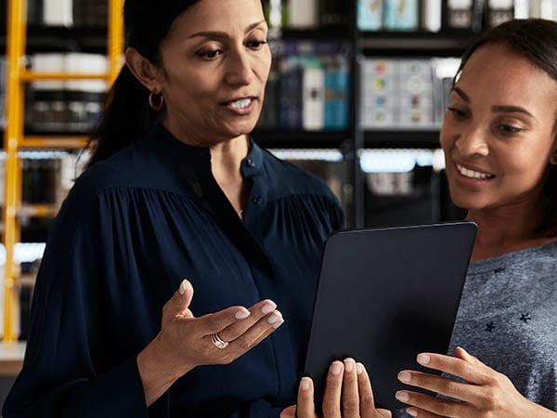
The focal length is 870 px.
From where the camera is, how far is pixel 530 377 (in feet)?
3.76

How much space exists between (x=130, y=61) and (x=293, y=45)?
7.31ft

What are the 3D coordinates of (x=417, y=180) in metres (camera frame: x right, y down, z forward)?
(0.53, -0.11, 3.27)

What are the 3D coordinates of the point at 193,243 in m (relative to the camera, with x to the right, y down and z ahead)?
(-0.11, 0.05, 1.15)

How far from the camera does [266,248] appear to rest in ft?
3.97

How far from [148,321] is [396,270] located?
12.7 inches

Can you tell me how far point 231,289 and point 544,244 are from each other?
49cm

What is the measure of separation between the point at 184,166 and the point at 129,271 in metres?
0.18

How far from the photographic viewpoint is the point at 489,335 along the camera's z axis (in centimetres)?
120

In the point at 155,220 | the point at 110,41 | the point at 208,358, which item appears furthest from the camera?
the point at 110,41

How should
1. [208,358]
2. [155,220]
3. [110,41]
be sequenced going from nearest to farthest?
[208,358] → [155,220] → [110,41]

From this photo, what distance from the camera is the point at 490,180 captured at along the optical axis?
126cm

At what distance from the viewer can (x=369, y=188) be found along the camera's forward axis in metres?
3.22

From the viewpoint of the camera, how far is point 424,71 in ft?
10.8

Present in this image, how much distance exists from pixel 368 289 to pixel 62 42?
8.77ft

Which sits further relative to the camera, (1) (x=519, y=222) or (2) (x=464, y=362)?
(1) (x=519, y=222)

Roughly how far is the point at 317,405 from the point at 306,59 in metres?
2.45

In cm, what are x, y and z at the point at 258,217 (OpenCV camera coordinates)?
(-3, 1, 124)

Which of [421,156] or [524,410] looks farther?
[421,156]

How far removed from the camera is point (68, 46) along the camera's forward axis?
347cm

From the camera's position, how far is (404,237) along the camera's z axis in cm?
102

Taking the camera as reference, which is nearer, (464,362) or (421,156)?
(464,362)

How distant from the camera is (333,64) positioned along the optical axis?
331cm
